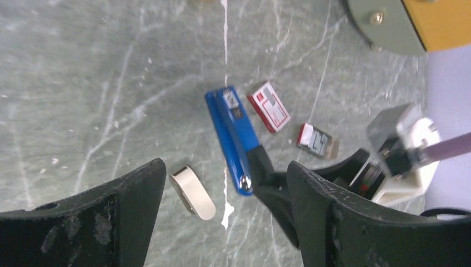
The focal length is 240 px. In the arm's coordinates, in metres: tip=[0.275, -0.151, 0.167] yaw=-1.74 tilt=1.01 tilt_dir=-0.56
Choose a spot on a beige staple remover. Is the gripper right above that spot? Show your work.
Beige staple remover: pixel (187, 184)
Spot straight below the gripper: (161, 150)
Error right in the image ≈ 0.022 m
Error up in the image ≈ -0.038 m
Image right, in the arm's axes = (cos(yaw), sin(yaw)) = (cos(-1.74), sin(-1.74)) = (-0.168, -0.986)
Image up, in the arm's axes = (-sin(yaw), cos(yaw)) = (0.986, -0.168)
Move = error right × image right + error up × image up = 0.022 × (-0.168, -0.986) + (-0.038) × (0.986, -0.168) = (-0.041, -0.015) m
New position = tip + move = (0.275, -0.151) + (-0.041, -0.015) = (0.234, -0.166) m
Distance to move = √((-0.041)² + (-0.015)²) = 0.044 m
Lined up (within 0.02 m)? 0.044 ≥ 0.02, so no
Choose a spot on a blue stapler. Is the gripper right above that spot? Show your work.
Blue stapler: pixel (233, 126)
Spot straight below the gripper: (161, 150)
Error right in the image ≈ 0.072 m
Error up in the image ≈ 0.030 m
Image right, in the arm's axes = (cos(yaw), sin(yaw)) = (cos(-1.74), sin(-1.74)) = (-0.168, -0.986)
Image up, in the arm's axes = (-sin(yaw), cos(yaw)) = (0.986, -0.168)
Move = error right × image right + error up × image up = 0.072 × (-0.168, -0.986) + 0.030 × (0.986, -0.168) = (0.017, -0.076) m
New position = tip + move = (0.275, -0.151) + (0.017, -0.076) = (0.292, -0.227) m
Distance to move = √(0.017² + (-0.076)²) = 0.078 m
Lined up (within 0.02 m)? 0.078 ≥ 0.02, so no
